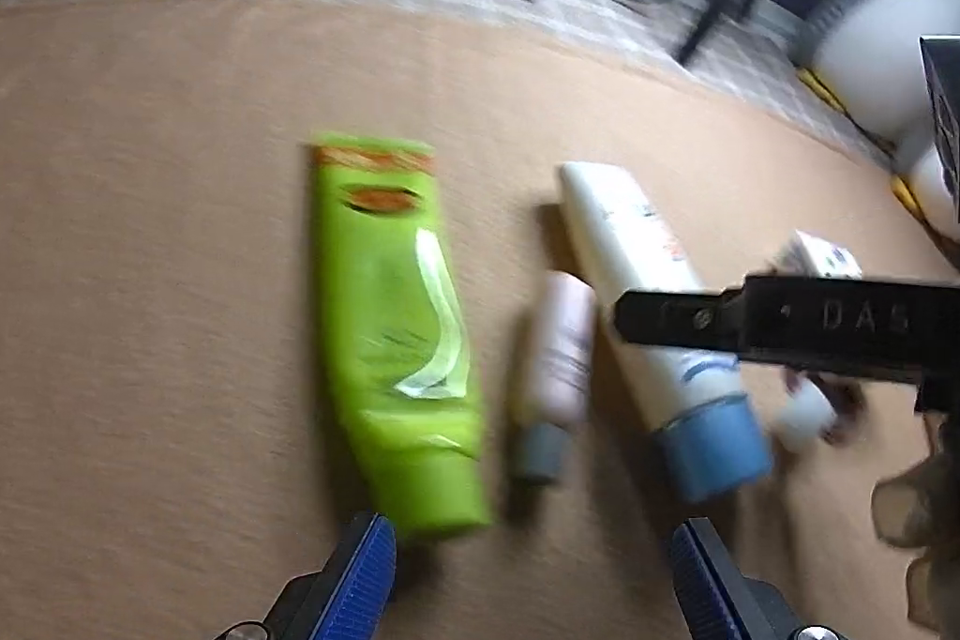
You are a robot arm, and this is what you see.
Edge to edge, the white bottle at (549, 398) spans 0.02 metres.
